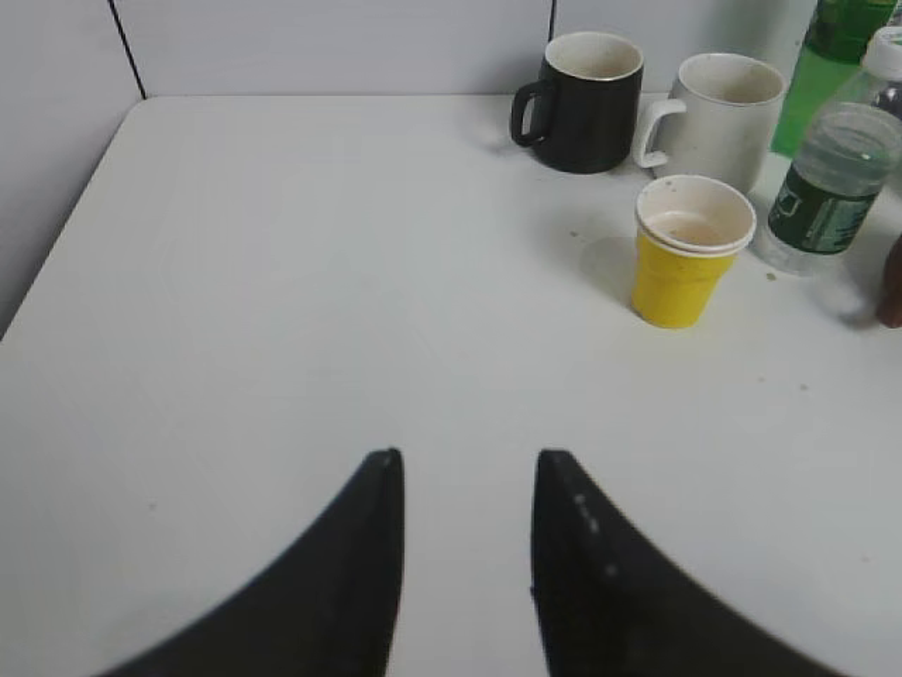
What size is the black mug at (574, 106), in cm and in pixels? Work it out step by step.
Real size ~ 12.1 cm
Edges: (565, 171), (585, 33)
Apparent size = sqrt((585 - 565)**2 + (171 - 33)**2) = 139 px
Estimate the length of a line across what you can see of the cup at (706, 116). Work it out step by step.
Real size ~ 9.4 cm
Edges: (651, 102), (771, 134)
Apparent size = sqrt((771 - 651)**2 + (134 - 102)**2) = 124 px
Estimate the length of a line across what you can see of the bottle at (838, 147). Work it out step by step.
Real size ~ 5.8 cm
Edges: (808, 129), (887, 177)
Apparent size = sqrt((887 - 808)**2 + (177 - 129)**2) = 92 px
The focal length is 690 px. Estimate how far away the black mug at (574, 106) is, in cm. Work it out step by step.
Distance = focal length * real size / apparent size = 690 * 12.1 / 139 = 60.1 cm
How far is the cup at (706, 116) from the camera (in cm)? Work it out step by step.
Distance = focal length * real size / apparent size = 690 * 9.4 / 124 = 52.3 cm
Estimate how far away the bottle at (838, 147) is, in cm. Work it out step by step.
Distance = focal length * real size / apparent size = 690 * 5.8 / 92 = 43.5 cm
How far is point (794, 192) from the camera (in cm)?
48.0
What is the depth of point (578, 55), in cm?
60.5
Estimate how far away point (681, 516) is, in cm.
37.5
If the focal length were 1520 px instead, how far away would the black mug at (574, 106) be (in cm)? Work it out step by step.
Distance = focal length * real size / apparent size = 1520 * 12.1 / 139 = 132.3 cm
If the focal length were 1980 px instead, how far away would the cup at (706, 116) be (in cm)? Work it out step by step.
Distance = focal length * real size / apparent size = 1980 * 9.4 / 124 = 150.1 cm
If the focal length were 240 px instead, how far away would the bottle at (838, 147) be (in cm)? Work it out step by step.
Distance = focal length * real size / apparent size = 240 * 5.8 / 92 = 15.1 cm
